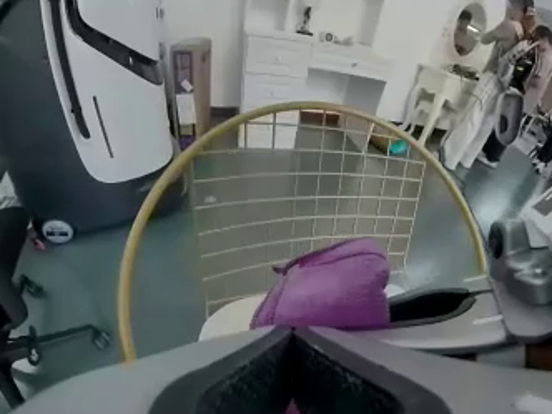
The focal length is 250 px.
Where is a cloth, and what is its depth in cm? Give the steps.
Position in the image: (323, 283)
Opposite edges: (275, 284), (386, 284)
Size in pixels = 386 − 275 = 111 px
Actual size ≈ 7.3 cm
Distance from the camera = focal length × actual size ÷ size in pixels = 250 × 7.3 ÷ 111 = 16.4 cm
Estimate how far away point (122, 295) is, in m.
0.220
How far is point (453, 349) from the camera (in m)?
0.080
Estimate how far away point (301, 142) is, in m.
1.877
